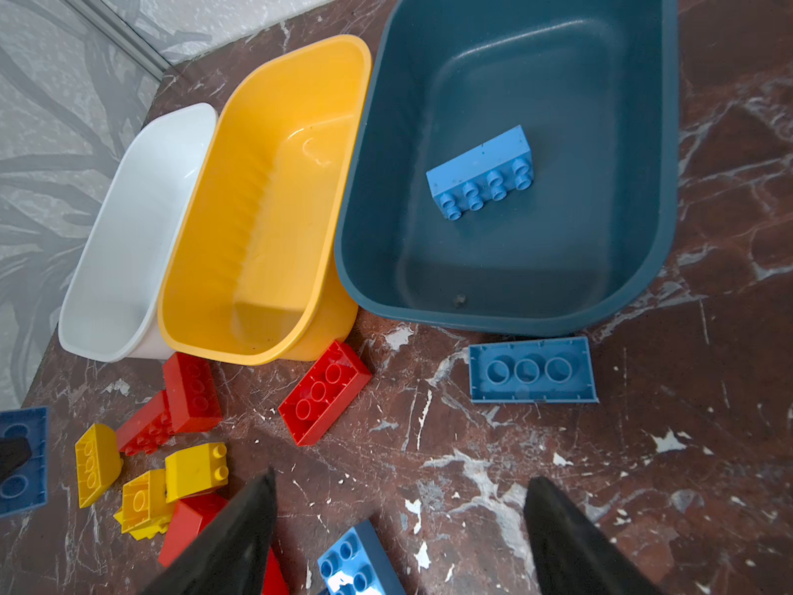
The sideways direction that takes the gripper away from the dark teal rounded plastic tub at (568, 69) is left.
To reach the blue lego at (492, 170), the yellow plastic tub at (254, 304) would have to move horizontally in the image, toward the right.
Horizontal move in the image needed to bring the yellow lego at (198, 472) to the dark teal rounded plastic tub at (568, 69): right.
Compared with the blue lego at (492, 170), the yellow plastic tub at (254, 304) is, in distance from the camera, farther.
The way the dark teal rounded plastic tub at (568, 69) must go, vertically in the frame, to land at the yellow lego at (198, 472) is down.
